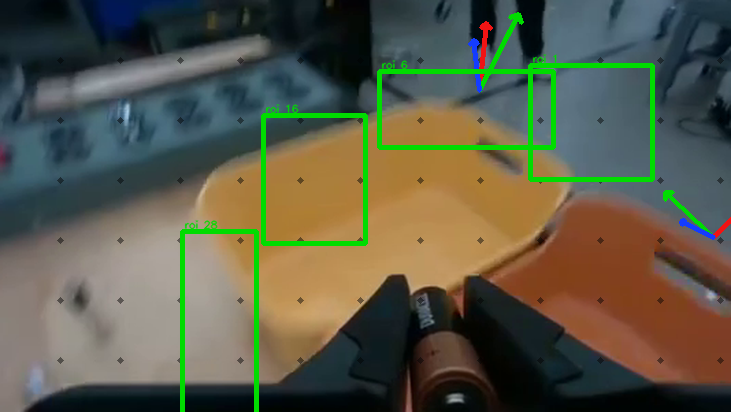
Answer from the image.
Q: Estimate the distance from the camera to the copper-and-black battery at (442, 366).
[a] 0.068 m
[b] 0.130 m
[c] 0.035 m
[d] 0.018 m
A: [a] 0.068 m
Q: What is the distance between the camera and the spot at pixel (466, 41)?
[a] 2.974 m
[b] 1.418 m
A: [a] 2.974 m
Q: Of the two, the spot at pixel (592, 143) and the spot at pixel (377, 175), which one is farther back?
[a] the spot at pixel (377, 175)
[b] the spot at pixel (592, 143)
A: [b] the spot at pixel (592, 143)
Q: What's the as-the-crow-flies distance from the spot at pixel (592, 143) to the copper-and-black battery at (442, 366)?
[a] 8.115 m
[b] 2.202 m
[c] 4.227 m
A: [b] 2.202 m
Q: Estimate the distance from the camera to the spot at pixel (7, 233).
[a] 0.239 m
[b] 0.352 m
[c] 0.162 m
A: [b] 0.352 m
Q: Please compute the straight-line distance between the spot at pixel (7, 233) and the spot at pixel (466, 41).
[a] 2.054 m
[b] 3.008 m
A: [b] 3.008 m
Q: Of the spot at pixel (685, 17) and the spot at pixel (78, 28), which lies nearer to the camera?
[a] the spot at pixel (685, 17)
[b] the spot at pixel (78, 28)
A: [a] the spot at pixel (685, 17)
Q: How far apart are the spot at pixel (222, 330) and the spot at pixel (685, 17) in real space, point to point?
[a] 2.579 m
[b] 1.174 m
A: [a] 2.579 m
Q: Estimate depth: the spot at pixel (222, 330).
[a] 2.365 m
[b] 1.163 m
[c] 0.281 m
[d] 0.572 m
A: [c] 0.281 m
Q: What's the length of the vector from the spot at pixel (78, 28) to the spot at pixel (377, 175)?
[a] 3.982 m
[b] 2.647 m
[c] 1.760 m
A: [b] 2.647 m
